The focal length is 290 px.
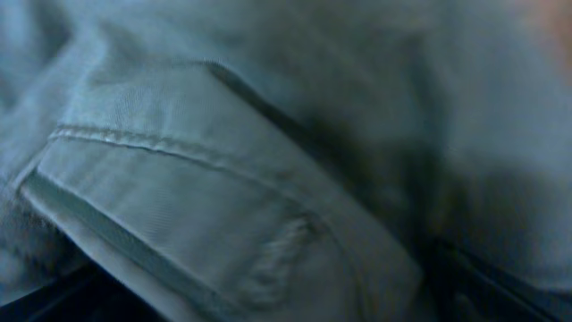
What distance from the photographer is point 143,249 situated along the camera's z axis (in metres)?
0.08

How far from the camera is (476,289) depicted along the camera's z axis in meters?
0.07

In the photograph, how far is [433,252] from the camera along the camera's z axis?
0.307 feet

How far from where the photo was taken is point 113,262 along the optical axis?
0.08 meters

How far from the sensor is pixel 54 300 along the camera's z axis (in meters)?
0.06

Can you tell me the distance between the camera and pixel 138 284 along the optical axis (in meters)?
0.07

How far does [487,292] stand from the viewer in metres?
0.07
